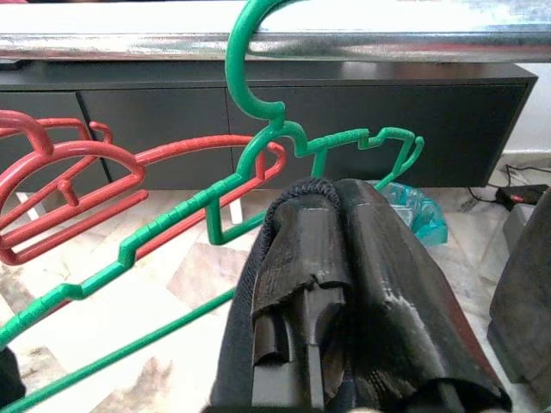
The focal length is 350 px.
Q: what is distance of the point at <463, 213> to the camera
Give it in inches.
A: Estimated at 49.1 in.
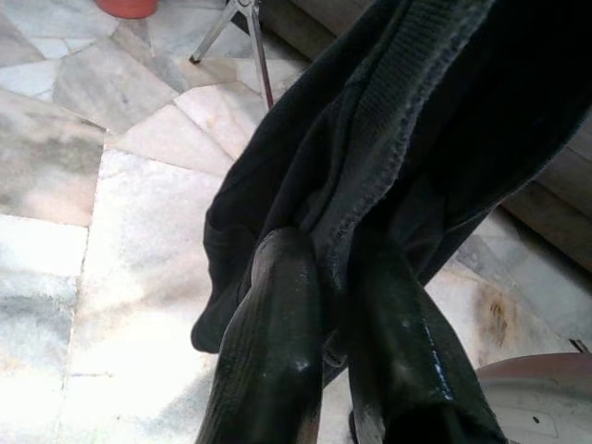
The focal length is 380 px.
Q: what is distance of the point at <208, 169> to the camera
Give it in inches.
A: Estimated at 36.9 in.
